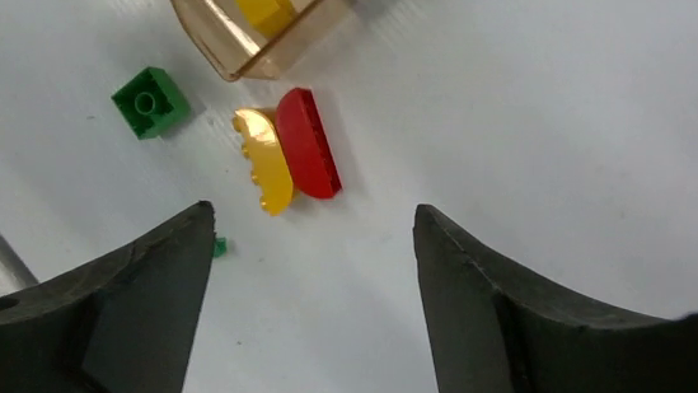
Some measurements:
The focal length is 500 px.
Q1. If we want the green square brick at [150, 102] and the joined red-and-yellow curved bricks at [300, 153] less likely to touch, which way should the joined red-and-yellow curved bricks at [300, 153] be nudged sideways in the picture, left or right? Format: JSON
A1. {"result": "right"}

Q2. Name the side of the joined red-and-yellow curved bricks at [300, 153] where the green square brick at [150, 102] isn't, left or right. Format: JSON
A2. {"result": "right"}

